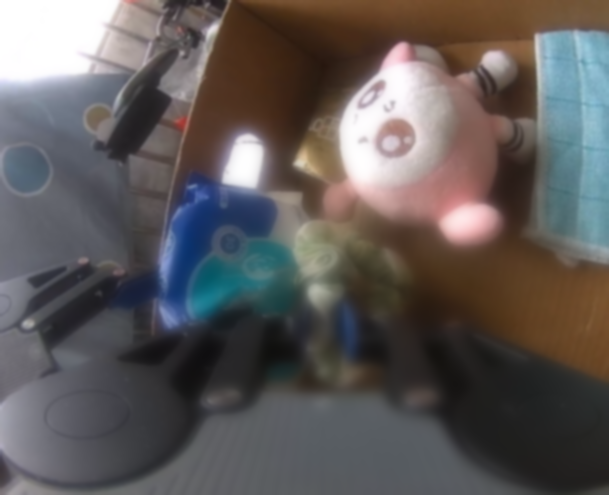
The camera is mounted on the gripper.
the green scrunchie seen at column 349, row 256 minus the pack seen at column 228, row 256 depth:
-0.023 metres
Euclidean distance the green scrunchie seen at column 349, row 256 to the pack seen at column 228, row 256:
0.063 metres
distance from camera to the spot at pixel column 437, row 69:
0.145 metres
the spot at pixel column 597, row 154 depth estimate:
0.122 metres
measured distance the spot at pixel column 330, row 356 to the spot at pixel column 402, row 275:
0.049 metres
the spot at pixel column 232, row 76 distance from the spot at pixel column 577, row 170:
0.229 metres
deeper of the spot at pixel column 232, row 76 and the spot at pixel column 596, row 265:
The spot at pixel column 232, row 76
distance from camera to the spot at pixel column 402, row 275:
0.145 metres
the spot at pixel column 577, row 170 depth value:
0.131 metres
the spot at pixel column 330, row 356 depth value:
0.124 metres
